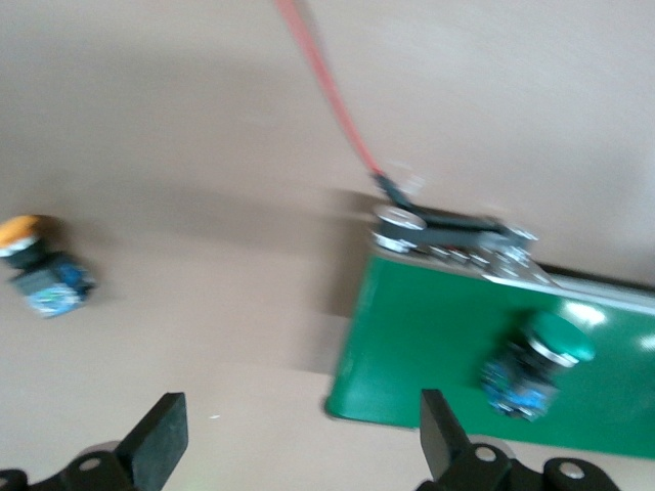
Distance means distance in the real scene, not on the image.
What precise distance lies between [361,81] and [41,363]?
387 mm

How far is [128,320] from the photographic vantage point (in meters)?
0.36

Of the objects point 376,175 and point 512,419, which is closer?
point 376,175

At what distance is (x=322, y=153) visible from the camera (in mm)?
293

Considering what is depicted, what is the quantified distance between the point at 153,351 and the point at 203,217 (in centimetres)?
15.1

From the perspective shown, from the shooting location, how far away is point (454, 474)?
95 mm

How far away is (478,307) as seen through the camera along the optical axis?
277 millimetres

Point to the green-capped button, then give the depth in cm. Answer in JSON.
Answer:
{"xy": [532, 363], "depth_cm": 27.6}

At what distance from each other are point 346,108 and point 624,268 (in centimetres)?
28.2

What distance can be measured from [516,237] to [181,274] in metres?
0.27

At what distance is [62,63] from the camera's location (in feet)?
0.85

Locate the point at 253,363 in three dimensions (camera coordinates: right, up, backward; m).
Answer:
(-0.075, -0.110, -0.383)

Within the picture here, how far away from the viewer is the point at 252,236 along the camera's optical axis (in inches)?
12.68

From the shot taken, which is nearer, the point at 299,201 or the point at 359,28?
the point at 359,28

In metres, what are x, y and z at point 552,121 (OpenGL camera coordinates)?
(0.161, 0.094, -0.287)

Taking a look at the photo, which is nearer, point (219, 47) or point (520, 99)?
point (219, 47)

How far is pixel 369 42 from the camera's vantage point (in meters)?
0.26

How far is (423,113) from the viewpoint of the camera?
0.28 meters
